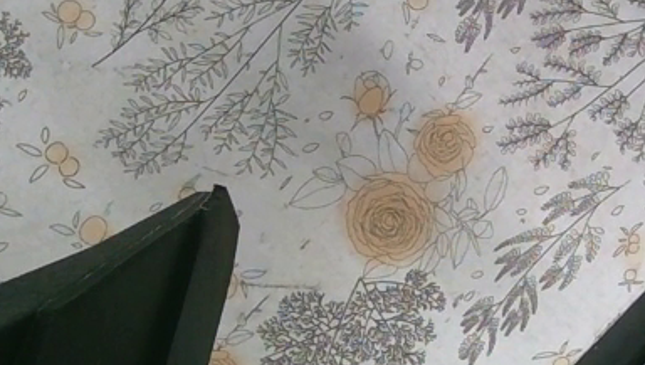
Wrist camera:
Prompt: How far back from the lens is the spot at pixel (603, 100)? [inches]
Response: The spot at pixel (603, 100) sits about 12.2in away.

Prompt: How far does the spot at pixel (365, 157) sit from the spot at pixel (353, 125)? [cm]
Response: Estimated: 1.5cm.

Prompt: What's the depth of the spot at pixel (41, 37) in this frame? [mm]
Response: About 329mm from the camera.

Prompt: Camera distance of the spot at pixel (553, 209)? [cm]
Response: The depth is 31.8cm.

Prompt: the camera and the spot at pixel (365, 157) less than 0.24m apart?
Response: no

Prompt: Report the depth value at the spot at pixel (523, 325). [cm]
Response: Its depth is about 32.6cm.

